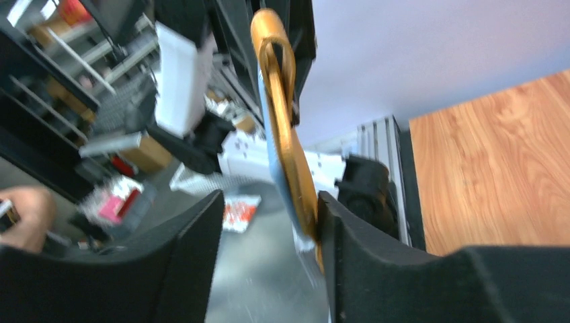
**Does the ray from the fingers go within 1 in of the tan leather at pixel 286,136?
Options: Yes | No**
No

